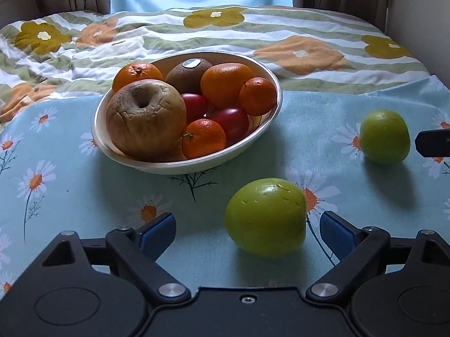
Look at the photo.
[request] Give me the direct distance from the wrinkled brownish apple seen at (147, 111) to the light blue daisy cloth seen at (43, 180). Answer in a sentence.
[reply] The straight-line distance between the wrinkled brownish apple seen at (147, 111) and the light blue daisy cloth seen at (43, 180) is 16 centimeters.
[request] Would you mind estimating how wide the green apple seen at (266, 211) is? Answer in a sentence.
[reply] The real width of the green apple seen at (266, 211) is roughly 5 centimeters.
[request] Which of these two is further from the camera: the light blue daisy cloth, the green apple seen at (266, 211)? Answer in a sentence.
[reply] Between the light blue daisy cloth and the green apple seen at (266, 211), the object deeper in the scene is the light blue daisy cloth.
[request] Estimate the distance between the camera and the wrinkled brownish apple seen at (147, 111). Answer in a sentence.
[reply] Relative to the camera, the wrinkled brownish apple seen at (147, 111) sits at a depth of 19 centimeters.
